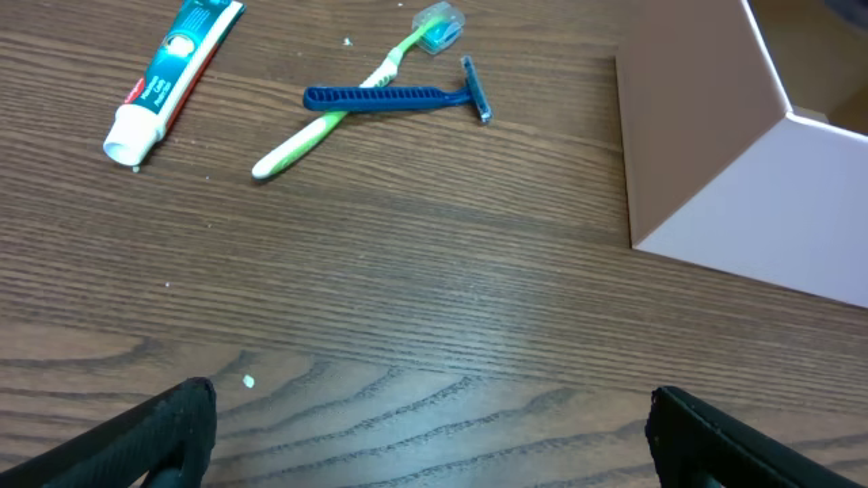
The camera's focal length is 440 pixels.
lateral offset of the box @ <742, 72> from the gripper fingers, in cm? Round it. Number only. Use signs: + is right.
13
How far must you still advance to be level with the box @ <742, 72>, in cm? Round it. Number only.
13
For the box @ <742, 72>, give the up-or-down offset from the gripper's boresight in the wrist image. I need it in cm. Round it. Number only. Positive means up.
6
